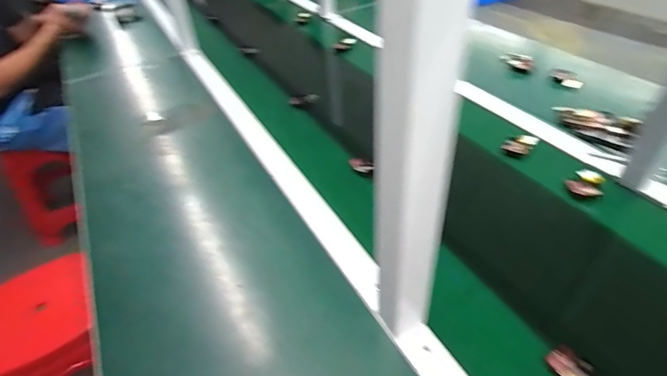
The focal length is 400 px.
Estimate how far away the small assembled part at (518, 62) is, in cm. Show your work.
Opposite edges: (499, 58), (533, 64)
Actual size ≈ 7.7 cm
Size in pixels = √((533 - 499)² + (64 - 58)²) = 35 px
Depth = focal length · actual size / size in pixels = 400 · 7.7 / 35 = 88.0 cm
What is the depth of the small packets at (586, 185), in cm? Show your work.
Opposite edges: (564, 181), (604, 181)
Actual size ≈ 6.0 cm
Size in pixels = 604 - 564 = 40 px
Depth = focal length · actual size / size in pixels = 400 · 6.0 / 40 = 60.0 cm
